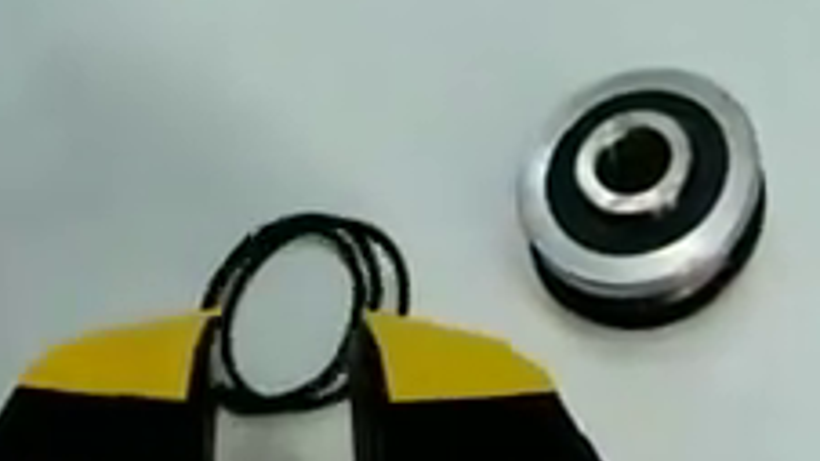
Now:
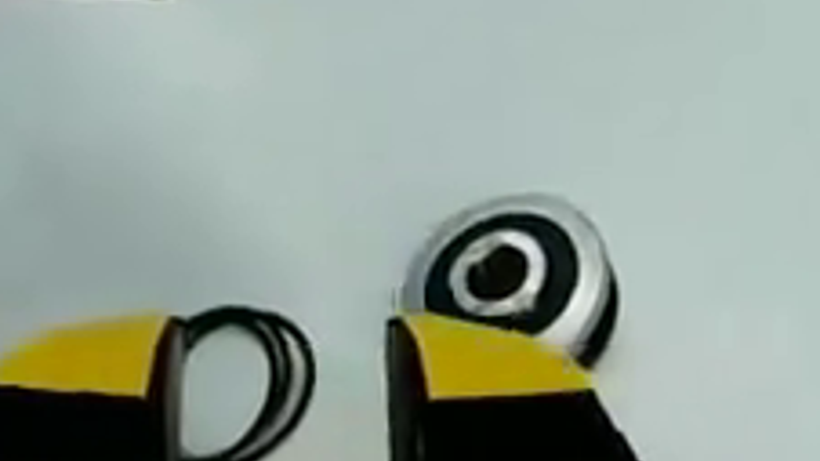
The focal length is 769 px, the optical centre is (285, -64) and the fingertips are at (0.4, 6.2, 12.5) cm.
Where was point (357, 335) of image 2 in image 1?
[464, 238]
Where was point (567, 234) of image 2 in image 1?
[712, 115]
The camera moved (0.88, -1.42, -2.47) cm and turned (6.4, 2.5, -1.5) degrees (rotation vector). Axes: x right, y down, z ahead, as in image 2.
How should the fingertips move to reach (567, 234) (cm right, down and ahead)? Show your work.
Same point in image 1: (712, 115)
Lens distortion: too large to triangulate
Depth ≈ 13.4 cm
Right of the camera ≈ 5.5 cm
Down from the camera ≈ 5.8 cm
Offset = (right, down, depth) - fingertips = (5.5, 5.8, 13.4) - (0.4, 6.2, 12.5) = (5.1, -0.4, 0.9) cm
If I closed now, would that point be between the fingertips? no
